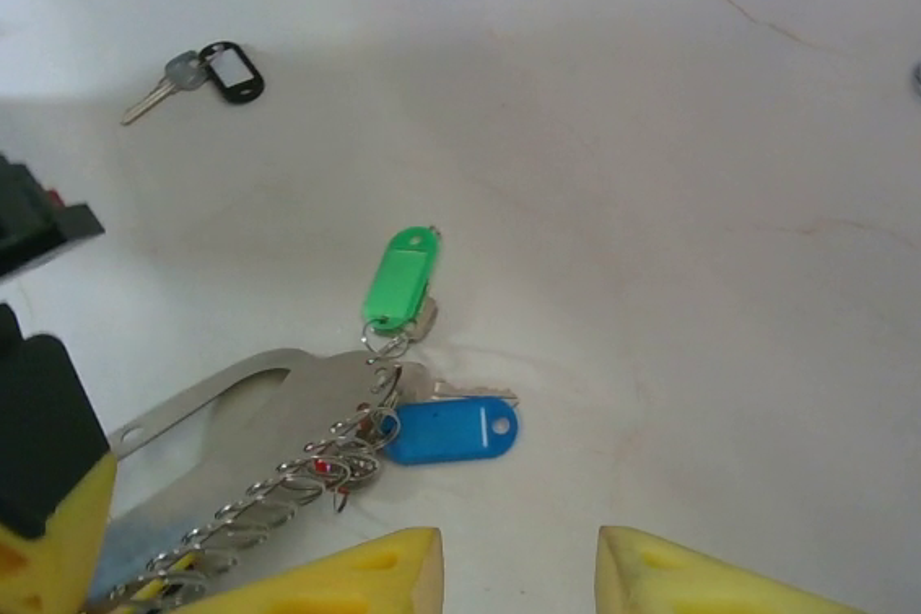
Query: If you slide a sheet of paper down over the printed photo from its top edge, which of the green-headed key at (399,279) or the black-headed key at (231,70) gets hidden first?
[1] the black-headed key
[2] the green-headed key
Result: 1
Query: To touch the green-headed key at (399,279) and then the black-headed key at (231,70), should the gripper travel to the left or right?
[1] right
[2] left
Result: 2
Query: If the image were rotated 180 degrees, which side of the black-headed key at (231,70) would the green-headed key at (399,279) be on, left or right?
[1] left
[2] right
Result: 1
